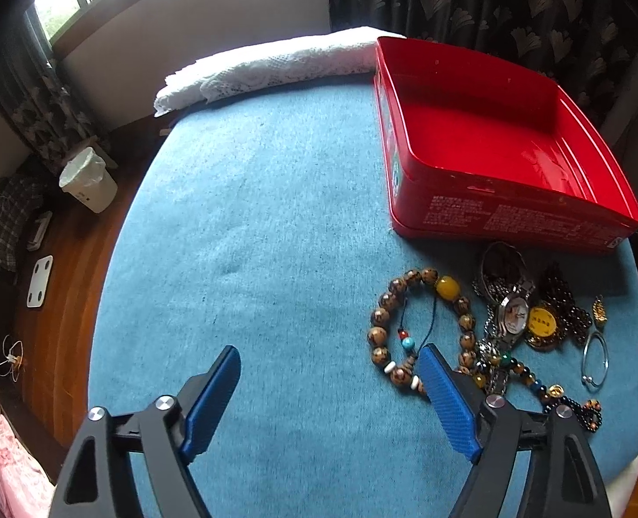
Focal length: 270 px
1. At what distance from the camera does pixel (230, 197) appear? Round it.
8 in
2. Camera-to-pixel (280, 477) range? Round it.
5 in
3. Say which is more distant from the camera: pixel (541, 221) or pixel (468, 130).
Pixel (468, 130)
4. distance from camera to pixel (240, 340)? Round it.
6 in
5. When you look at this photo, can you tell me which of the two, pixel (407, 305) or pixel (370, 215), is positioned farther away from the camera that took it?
Pixel (370, 215)
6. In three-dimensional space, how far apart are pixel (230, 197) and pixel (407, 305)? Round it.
6 in
